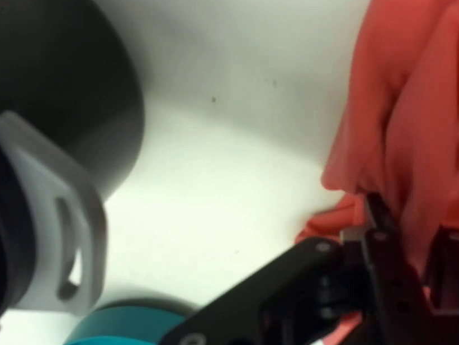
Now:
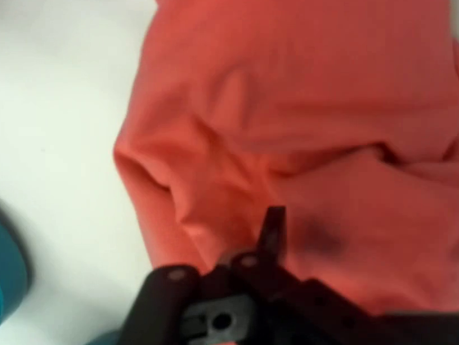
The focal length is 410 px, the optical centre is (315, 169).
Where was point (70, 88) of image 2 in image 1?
[257, 187]
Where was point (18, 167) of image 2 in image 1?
[213, 274]
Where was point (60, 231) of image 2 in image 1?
hidden
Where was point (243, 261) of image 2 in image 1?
on the gripper
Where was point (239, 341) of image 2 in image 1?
on the gripper
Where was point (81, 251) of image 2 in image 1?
hidden
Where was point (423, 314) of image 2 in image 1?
on the gripper
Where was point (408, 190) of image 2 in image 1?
out of view
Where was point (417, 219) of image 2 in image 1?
out of view
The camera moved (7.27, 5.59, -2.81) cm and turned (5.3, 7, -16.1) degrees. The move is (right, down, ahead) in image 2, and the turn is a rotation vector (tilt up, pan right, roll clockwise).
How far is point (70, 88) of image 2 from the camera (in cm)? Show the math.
Match in image 1: (257, 187)
Lens distortion: small
Without the rotation = (257, 187) rotated by (-5.3, -7, 16.1) degrees = (197, 201)
Shift in x = 197 - 70 = 127 px
Pixels from centre = 197 - 315 = -118 px
Depth = (focal length * move right - pixels from centre * move ahead) / shift = (410 * 7.27 - (-118) * (-2.81)) / 127 = (2980.7 - 331.58) / 127 = 2649.12 / 127 = 20.9 cm
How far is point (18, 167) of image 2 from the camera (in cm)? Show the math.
Match in image 1: (213, 274)
Lens distortion: small
Without the rotation = (213, 274) rotated by (-5.3, -7, 16.1) degrees = (122, 278)
Shift in y = 278 - 167 = 111 px
Pixels from centre = 278 - 169 = 109 px
Depth = (focal length * move down - pixels from centre * move ahead) / shift = (410 * 5.59 - 109 * (-2.81)) / 111 = (2291.9 - (-306.29)) / 111 = 2598.19 / 111 = 23.4 cm
